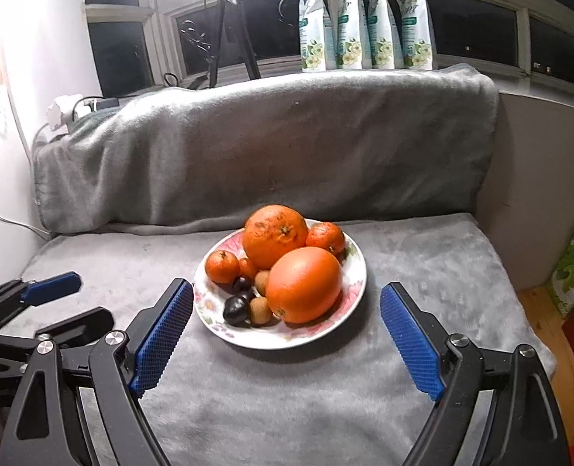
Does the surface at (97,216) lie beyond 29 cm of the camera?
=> Yep
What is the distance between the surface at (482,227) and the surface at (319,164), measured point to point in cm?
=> Estimated: 29.8 cm.
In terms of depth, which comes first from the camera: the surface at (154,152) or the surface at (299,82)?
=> The surface at (299,82) sits closer.
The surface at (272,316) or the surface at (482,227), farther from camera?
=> Looks like the surface at (482,227).
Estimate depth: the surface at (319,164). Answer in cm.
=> The camera is 32.6 cm from the surface at (319,164).
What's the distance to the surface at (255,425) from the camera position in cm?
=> 17.2 cm or so.
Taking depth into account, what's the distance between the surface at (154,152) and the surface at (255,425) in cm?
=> Estimated: 35.4 cm.
